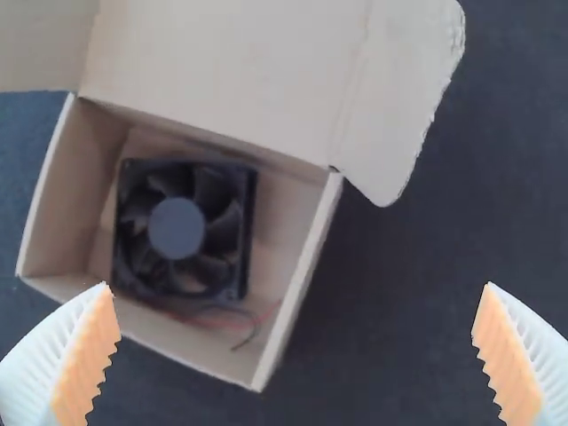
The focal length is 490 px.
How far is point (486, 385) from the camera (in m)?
0.32
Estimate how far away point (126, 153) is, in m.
0.35
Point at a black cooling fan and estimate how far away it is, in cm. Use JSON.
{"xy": [181, 232], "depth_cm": 31.7}
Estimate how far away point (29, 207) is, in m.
0.37
